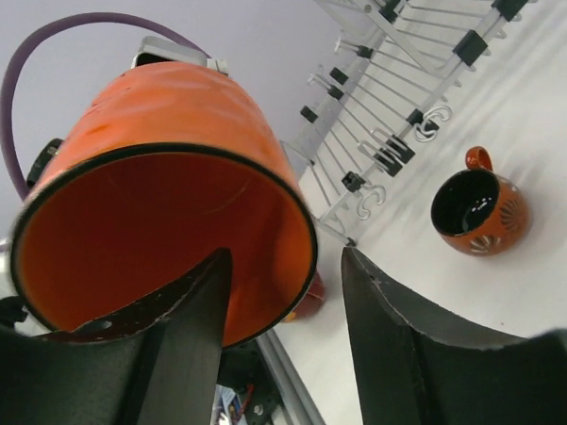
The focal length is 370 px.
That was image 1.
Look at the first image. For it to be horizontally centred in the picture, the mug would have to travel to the left.
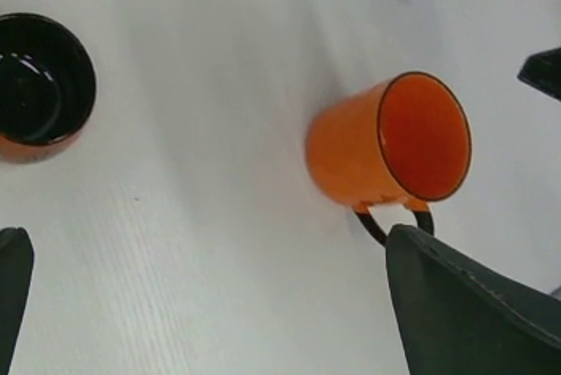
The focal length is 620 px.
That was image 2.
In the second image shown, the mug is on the left.
